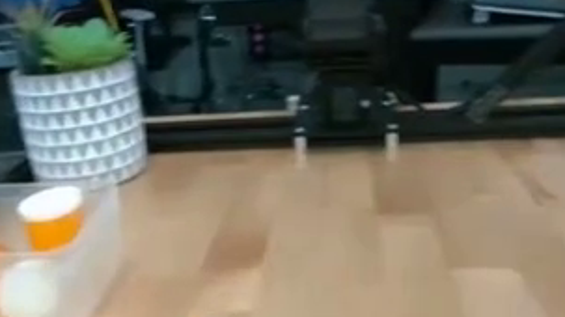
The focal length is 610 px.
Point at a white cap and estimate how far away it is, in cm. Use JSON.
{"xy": [53, 204], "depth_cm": 44.7}
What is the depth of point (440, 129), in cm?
71.7
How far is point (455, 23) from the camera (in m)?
1.11
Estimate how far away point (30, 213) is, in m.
0.44
